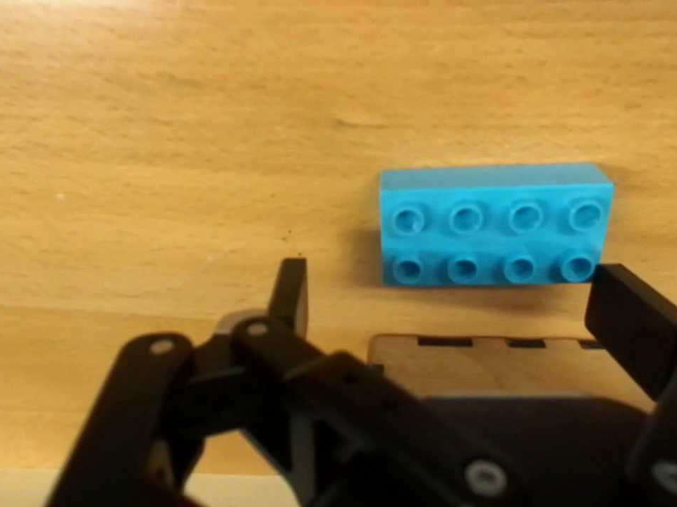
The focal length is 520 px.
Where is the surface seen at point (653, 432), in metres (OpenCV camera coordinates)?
(0.046, 0.026, 0.074)

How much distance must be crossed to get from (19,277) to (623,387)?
0.742 ft

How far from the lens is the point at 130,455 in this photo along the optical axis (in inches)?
3.13

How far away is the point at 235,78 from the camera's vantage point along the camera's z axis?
158 millimetres

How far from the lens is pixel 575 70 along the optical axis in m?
0.147

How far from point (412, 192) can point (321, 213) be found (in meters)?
0.037

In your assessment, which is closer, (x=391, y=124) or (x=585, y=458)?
(x=585, y=458)

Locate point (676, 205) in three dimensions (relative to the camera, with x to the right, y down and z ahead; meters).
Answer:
(0.108, -0.015, 0.162)

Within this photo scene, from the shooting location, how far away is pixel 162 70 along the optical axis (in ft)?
0.523

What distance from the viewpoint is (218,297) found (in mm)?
196

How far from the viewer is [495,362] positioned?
0.600 ft

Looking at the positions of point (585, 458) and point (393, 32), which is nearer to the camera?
point (585, 458)

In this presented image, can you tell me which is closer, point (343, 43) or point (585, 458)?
point (585, 458)

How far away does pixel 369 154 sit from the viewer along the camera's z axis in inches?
6.47

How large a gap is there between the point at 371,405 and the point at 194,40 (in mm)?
122

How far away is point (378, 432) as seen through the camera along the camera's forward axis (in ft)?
0.254

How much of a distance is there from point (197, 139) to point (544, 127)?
109mm

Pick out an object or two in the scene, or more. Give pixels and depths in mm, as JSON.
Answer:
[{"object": "light-blue rectangular plastic brick", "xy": [494, 239], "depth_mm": 154}]
